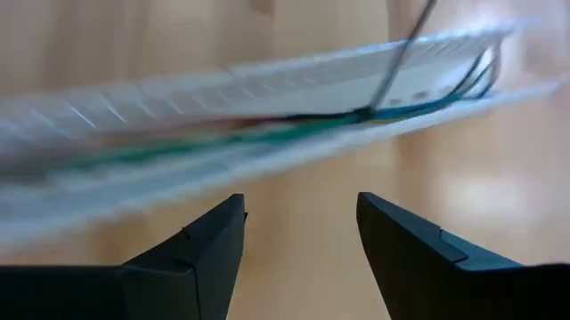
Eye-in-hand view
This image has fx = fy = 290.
(1) depth of the point at (440, 232)
1: 7.3 centimetres 2: 14.0 centimetres
Solution: 1
(2) depth of the point at (289, 222)
1: 2.7 centimetres 2: 8.9 centimetres 3: 16.1 centimetres 4: 4.9 centimetres
Solution: 3
(3) depth of the point at (203, 153)
1: 25.7 centimetres 2: 39.5 centimetres 3: 60.5 centimetres 4: 16.8 centimetres
Solution: 4
(4) depth of the point at (51, 44)
1: 3.7 centimetres 2: 7.7 centimetres 3: 15.9 centimetres
Solution: 3
(5) depth of the point at (388, 155)
1: 11.1 centimetres 2: 18.6 centimetres
Solution: 2
(6) depth of the point at (165, 139)
1: 16.4 centimetres 2: 72.6 centimetres 3: 34.6 centimetres 4: 7.8 centimetres
Solution: 1
(7) Where along the depth axis is the point at (533, 164), counting from the camera?
1: 22.6 centimetres 2: 11.8 centimetres 3: 6.2 centimetres
Solution: 1
